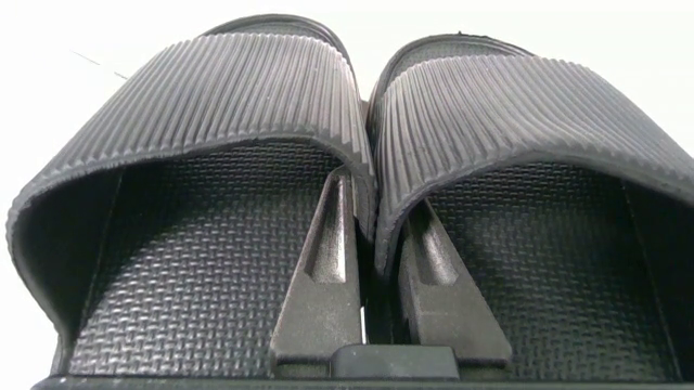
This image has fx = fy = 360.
**Question:** the camera and point (487, 237) more than 10 cm apart? Yes or no?
**Answer:** yes

**Question:** the camera and point (253, 246) more than 9 cm apart? Yes or no?
**Answer:** yes

**Question:** the camera and point (577, 51) more than 50 cm apart? Yes or no?
**Answer:** no

**Question:** the camera and point (588, 217) more than 30 cm apart? Yes or no?
**Answer:** no

**Question:** the camera and point (409, 26) more than 63 cm apart? Yes or no?
**Answer:** no

